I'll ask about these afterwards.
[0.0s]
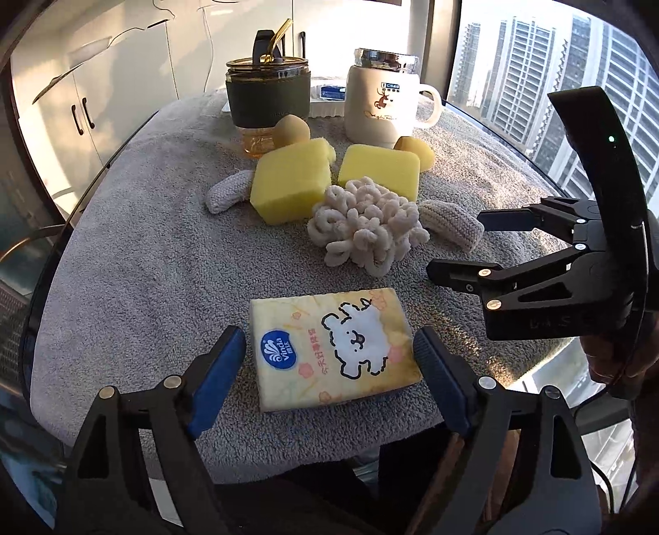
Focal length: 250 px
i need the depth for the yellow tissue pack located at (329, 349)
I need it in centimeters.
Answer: By my estimate, the yellow tissue pack located at (329, 349) is 10.6 cm from the camera.
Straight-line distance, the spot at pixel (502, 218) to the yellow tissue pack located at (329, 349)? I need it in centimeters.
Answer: The vector from the spot at pixel (502, 218) to the yellow tissue pack located at (329, 349) has a length of 17.4 cm.
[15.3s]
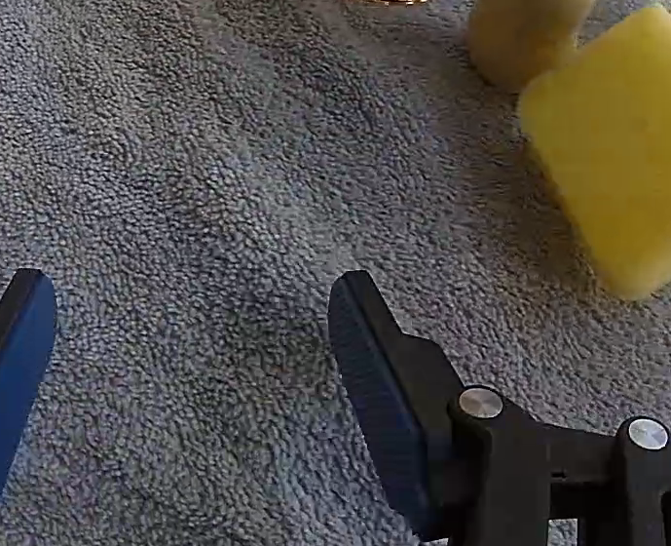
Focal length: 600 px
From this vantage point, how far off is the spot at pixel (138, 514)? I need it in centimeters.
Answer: Seen from the camera, the spot at pixel (138, 514) lies at a depth of 11.3 cm.
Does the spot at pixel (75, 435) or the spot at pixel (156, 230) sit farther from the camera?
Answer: Between the spot at pixel (75, 435) and the spot at pixel (156, 230), the one lying at greater depth is the spot at pixel (156, 230).
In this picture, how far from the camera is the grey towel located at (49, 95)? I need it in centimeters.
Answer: The estimated depth of the grey towel located at (49, 95) from the camera is 14.9 cm.
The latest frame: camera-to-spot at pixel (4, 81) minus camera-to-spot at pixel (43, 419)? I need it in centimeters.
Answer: The depth gap between the spot at pixel (43, 419) and the farther spot at pixel (4, 81) is 3.0 cm.
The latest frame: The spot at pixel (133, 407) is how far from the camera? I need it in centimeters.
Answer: By my estimate, the spot at pixel (133, 407) is 12.2 cm from the camera.
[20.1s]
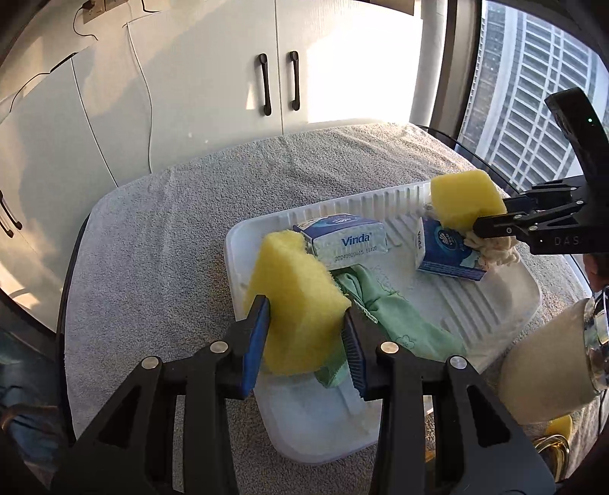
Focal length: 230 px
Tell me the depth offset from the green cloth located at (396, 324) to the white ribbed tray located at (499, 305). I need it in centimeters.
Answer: Measured from the camera, the white ribbed tray located at (499, 305) sits behind the green cloth located at (396, 324) by 3.4 cm.
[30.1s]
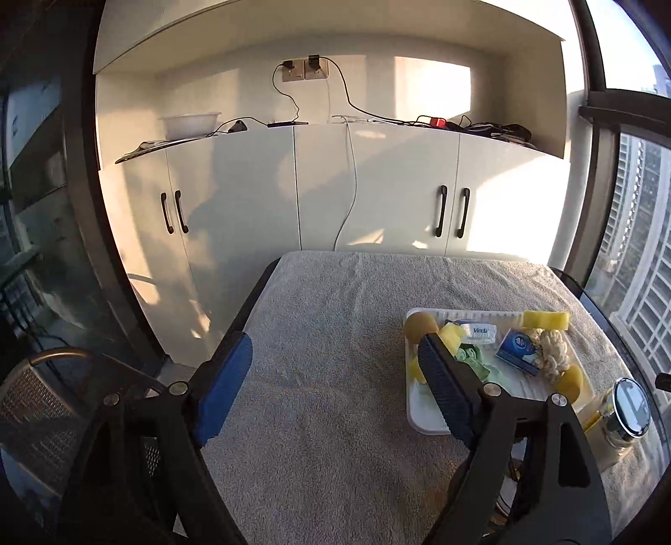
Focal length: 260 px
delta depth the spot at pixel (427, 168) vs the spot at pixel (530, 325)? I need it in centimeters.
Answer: The depth of the spot at pixel (427, 168) exceeds that of the spot at pixel (530, 325) by 25.7 cm.
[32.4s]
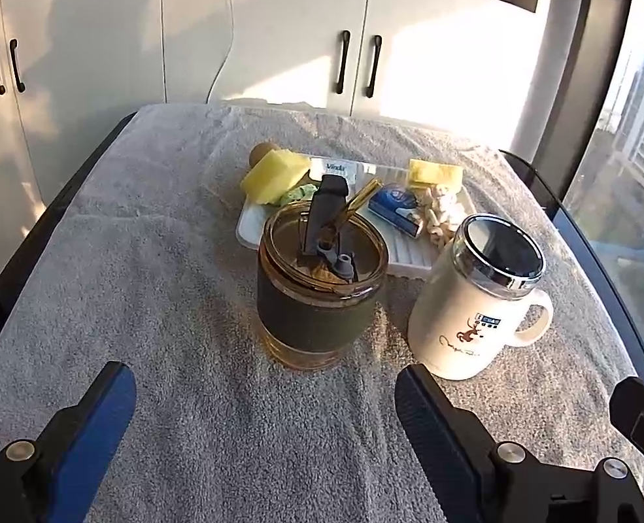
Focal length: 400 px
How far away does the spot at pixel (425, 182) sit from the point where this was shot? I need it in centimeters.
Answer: Relative to the camera, the spot at pixel (425, 182) sits at a depth of 45.7 cm.
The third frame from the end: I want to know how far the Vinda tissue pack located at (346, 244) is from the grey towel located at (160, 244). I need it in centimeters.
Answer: The actual distance between the Vinda tissue pack located at (346, 244) and the grey towel located at (160, 244) is close to 20.2 cm.
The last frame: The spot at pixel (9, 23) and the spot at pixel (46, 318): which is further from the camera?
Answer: Of the spot at pixel (9, 23) and the spot at pixel (46, 318), the more distant from the viewpoint is the spot at pixel (9, 23).
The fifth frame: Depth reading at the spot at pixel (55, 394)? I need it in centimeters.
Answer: The distance from the camera to the spot at pixel (55, 394) comes out to 25.1 cm.
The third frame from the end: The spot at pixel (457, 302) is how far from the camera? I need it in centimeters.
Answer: Looking through the camera, the spot at pixel (457, 302) is about 17.5 cm away.
